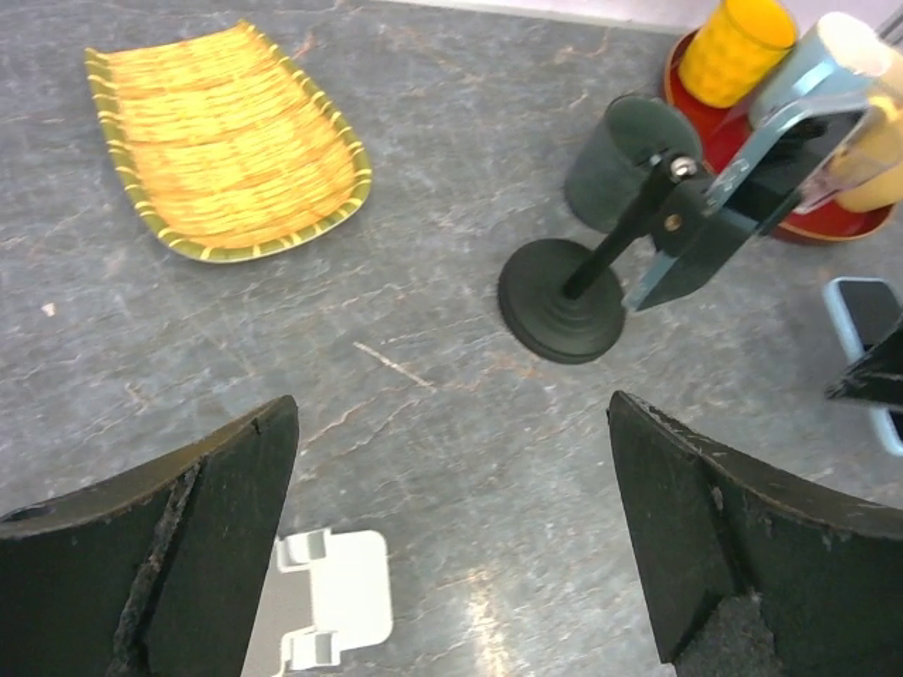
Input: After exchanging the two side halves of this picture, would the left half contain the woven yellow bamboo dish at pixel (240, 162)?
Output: no
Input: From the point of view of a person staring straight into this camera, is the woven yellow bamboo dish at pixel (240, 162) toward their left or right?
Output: right
